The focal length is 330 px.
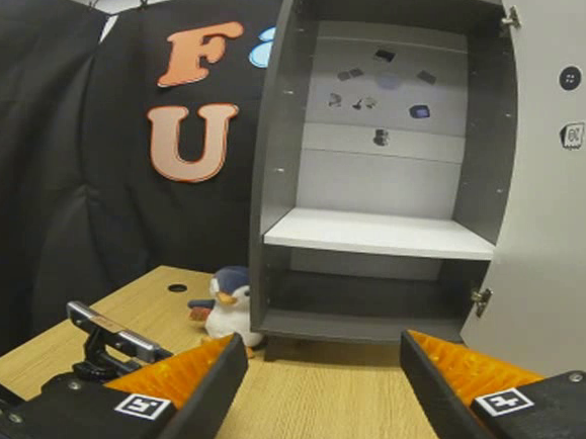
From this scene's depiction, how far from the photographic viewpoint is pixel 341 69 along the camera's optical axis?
0.71m

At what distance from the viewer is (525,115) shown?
1.182 feet

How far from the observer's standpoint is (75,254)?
1.02m

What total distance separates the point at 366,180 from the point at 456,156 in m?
0.23

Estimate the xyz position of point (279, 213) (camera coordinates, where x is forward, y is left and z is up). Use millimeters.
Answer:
(625, 24, 13)

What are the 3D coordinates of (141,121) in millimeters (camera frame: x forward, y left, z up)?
(999, 512, 380)

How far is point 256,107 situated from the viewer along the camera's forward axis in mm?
961

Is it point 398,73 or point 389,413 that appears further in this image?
point 398,73

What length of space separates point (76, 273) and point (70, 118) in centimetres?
63.4

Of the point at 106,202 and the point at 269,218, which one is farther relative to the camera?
the point at 106,202

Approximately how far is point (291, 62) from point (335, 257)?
559 mm

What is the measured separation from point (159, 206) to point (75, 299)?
56.2 cm

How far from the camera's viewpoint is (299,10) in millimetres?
471

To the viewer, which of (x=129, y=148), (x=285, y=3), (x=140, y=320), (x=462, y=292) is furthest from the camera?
(x=129, y=148)

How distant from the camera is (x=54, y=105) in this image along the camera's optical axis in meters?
0.89

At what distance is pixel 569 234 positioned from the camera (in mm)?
259

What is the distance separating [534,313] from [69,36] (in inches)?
60.90

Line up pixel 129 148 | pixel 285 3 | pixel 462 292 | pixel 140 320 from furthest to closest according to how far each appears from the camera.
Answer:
pixel 129 148, pixel 140 320, pixel 462 292, pixel 285 3

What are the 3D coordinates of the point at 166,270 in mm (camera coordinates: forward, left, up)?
(1118, 454, -200)

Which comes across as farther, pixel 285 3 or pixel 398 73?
pixel 398 73

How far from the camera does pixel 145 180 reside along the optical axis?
103.8 centimetres

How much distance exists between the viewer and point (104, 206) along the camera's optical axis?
1.02 meters

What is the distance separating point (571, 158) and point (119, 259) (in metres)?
1.24
